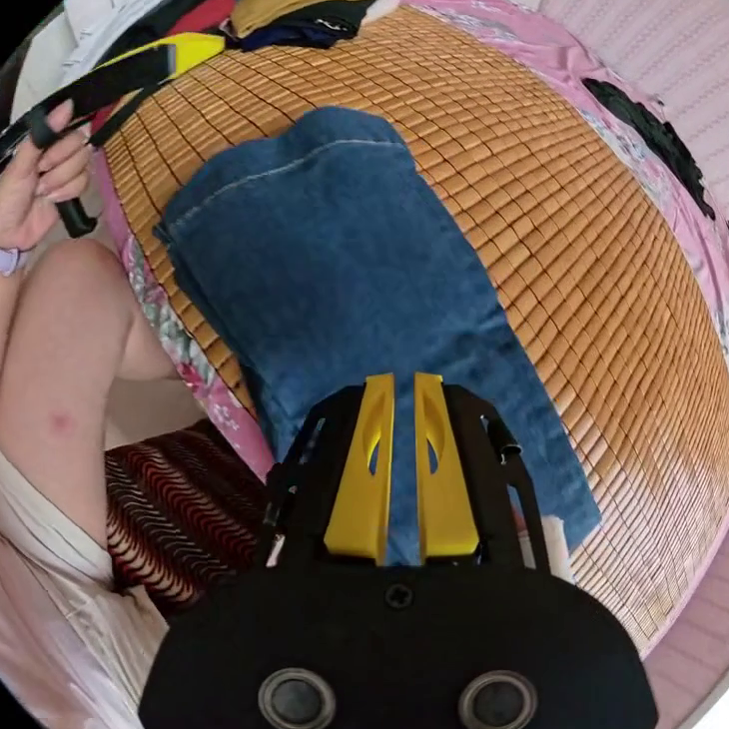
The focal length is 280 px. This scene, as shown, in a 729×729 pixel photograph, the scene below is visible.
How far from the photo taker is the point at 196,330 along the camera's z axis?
0.306m

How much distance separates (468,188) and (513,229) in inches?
3.72

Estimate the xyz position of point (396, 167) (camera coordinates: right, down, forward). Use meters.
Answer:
(0.033, -0.243, 0.294)

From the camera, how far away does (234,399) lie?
30.9cm

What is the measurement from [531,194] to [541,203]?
0.024 m

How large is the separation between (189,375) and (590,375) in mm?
595

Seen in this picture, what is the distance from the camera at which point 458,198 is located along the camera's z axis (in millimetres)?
356

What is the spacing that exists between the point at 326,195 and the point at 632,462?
0.657 meters

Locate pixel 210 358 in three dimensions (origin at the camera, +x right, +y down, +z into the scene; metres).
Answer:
(-0.183, -0.009, 0.305)

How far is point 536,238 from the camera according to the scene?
0.365 metres

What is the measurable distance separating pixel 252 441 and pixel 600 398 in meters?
0.525

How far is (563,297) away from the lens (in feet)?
1.194

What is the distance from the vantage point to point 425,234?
0.960 feet

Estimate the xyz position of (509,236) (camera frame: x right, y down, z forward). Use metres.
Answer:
(0.215, -0.198, 0.360)

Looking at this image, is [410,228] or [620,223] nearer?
[410,228]

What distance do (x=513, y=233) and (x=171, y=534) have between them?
0.753 meters

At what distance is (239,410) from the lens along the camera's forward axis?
31.2 centimetres

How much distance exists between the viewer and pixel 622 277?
38.1 centimetres

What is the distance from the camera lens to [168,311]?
1.035ft
